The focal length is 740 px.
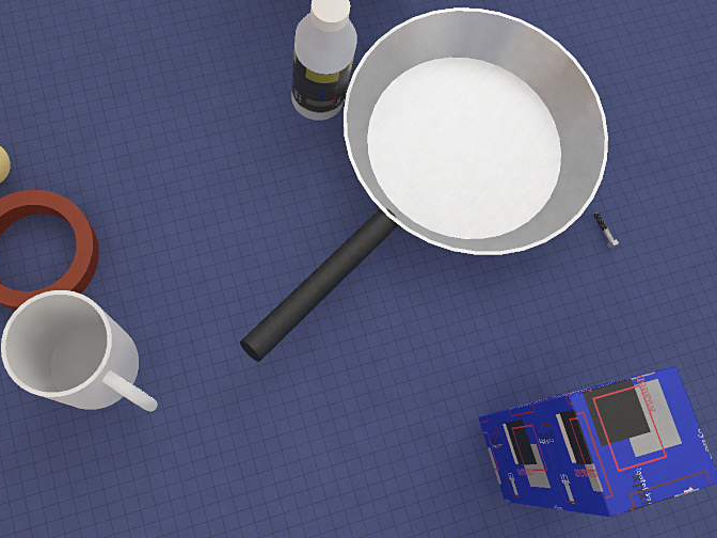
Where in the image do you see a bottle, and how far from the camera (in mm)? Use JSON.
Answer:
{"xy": [322, 59], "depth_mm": 595}

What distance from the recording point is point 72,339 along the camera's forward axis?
2.004 ft

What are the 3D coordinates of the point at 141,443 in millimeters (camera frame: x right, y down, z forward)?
(-179, 144, 600)

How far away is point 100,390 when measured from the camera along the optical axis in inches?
21.06

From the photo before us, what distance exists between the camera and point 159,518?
58.7cm

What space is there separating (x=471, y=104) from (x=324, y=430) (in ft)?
1.107

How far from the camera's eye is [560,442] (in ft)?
1.574

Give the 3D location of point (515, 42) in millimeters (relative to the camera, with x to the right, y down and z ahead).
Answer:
(149, -216, 709)

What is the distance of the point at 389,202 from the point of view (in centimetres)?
67.0

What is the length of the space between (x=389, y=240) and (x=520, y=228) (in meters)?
0.120

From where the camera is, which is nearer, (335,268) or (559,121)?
(335,268)

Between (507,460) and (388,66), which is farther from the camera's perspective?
(388,66)

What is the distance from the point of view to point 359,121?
67.4 cm

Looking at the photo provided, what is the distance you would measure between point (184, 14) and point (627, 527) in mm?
614

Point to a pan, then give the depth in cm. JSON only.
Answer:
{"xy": [460, 145], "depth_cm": 70.1}

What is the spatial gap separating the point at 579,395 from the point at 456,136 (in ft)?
1.068

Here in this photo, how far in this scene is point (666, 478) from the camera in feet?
1.459

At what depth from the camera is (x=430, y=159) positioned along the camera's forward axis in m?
0.694
